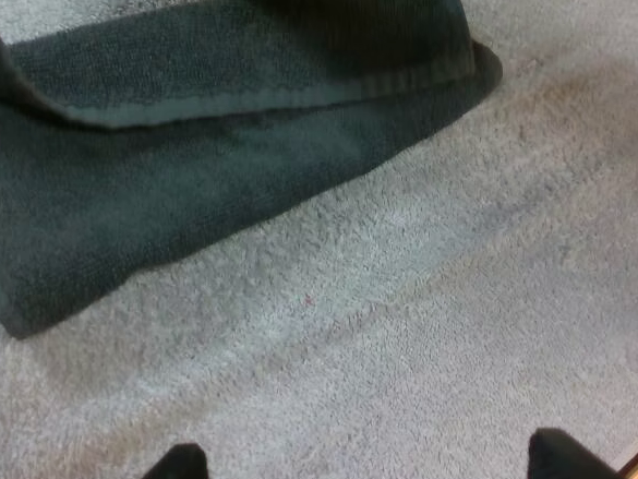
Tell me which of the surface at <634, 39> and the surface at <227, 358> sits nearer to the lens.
surface at <227, 358>
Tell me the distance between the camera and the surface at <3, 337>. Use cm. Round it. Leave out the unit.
26
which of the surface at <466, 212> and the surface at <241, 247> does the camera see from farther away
surface at <466, 212>
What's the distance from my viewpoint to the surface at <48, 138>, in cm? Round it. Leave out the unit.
29
